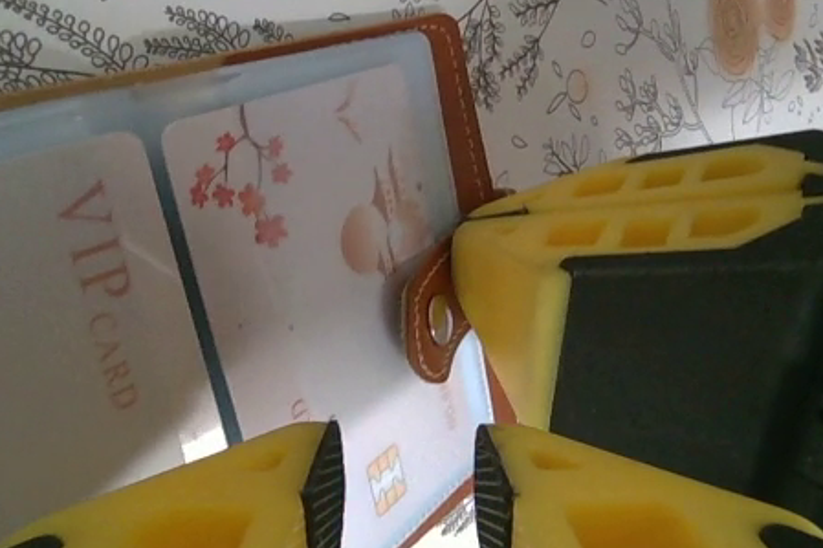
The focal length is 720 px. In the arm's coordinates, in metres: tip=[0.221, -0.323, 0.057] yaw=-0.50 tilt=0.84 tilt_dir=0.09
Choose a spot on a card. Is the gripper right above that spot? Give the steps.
Card: at (303, 184)
Going straight down, the gripper lands at: (268, 397)
Error right in the picture ≈ 0.009 m
Error up in the picture ≈ 0.036 m
Picture right, in the arm's axes = (cos(yaw), sin(yaw)) = (cos(-0.50), sin(-0.50)) = (0.878, -0.479)
Picture up, in the arm's axes = (-sin(yaw), cos(yaw)) = (0.479, 0.878)
Move = error right × picture right + error up × picture up = 0.009 × (0.878, -0.479) + 0.036 × (0.479, 0.878) = (0.025, 0.027) m
New position = tip + move = (0.221, -0.323) + (0.025, 0.027) = (0.246, -0.296) m
Length of the move = √(0.025² + 0.027²) = 0.037 m
Lined up (within 0.02 m)? 0.037 ≥ 0.02, so no
